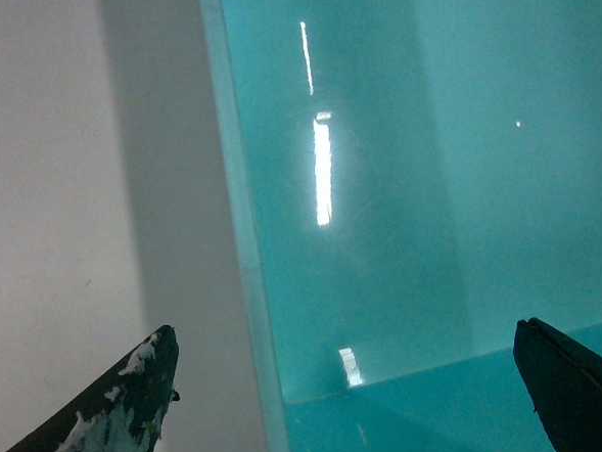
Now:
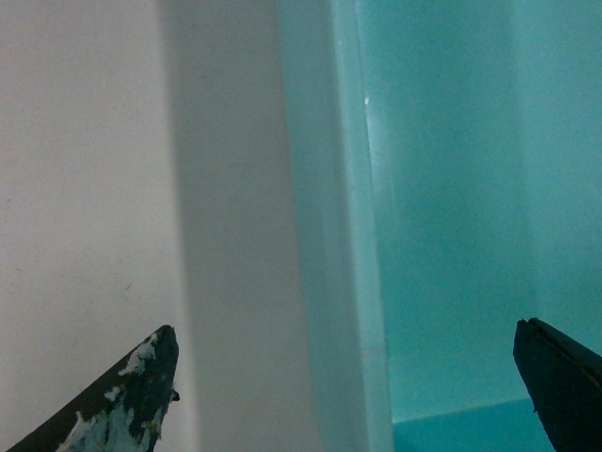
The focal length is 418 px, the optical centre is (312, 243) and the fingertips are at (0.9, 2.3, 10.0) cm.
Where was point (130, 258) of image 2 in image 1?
[87, 258]
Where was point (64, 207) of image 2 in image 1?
[22, 215]
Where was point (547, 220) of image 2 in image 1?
[464, 202]
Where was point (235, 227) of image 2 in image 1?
[183, 226]
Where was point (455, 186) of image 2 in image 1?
[381, 177]
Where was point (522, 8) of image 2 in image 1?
[426, 15]
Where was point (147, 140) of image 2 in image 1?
[97, 152]
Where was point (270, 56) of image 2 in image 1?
[205, 72]
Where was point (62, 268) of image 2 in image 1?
[23, 270]
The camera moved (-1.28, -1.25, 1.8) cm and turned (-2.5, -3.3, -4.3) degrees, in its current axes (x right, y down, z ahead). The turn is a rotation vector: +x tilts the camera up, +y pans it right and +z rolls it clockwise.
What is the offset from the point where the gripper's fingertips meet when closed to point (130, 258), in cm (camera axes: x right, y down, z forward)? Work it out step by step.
Match in image 1: (87, 258)
Lens distortion: small
With the camera's turn undone = (87, 258) rotated by (2.5, 3.3, 4.3) degrees = (117, 224)
Parallax in y = 224 - 258 = -34 px
Pixels from centre = 224 - 243 = -19 px
Depth = (focal length × move down - pixels from centre × move ahead) / parallax = (418 × (-1.25) - (-19) × 1.8) / (-34) = (-522.5 - (-34.2)) / (-34) = -488.3 / (-34) = 14.4 cm
Right of the camera = (x - centre x) × depth / focal length = (130 - 312) × 14.4 / 418 = -6.3 cm
Down from the camera = (y - centre y) × depth / focal length = (258 - 243) × 14.4 / 418 = 0.5 cm
Offset = (right, down, depth) - fingertips = (-6.3, 0.5, 14.4) - (0.9, 2.3, 10.0) = (-7.2, -1.8, 4.4) cm
Between the fingers? no
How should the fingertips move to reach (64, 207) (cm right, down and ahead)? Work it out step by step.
Match in image 1: (22, 215)
Lens distortion: small
With the camera's turn undone = (22, 215) rotated by (2.5, 3.3, 4.3) degrees = (58, 178)
Parallax in y = 178 - 207 = -29 px
Pixels from centre = 178 - 243 = -65 px
Depth = (focal length × move down - pixels from centre × move ahead) / parallax = (418 × (-1.25) - (-65) × 1.8) / (-29) = (-522.5 - (-117)) / (-29) = -405.5 / (-29) = 14.0 cm
Right of the camera = (x - centre x) × depth / focal length = (64 - 312) × 14.0 / 418 = -8.3 cm
Down from the camera = (y - centre y) × depth / focal length = (207 - 243) × 14.0 / 418 = -1.2 cm
Offset = (right, down, depth) - fingertips = (-8.3, -1.2, 14.0) - (0.9, 2.3, 10.0) = (-9.2, -3.5, 4.0) cm
Between the fingers? no
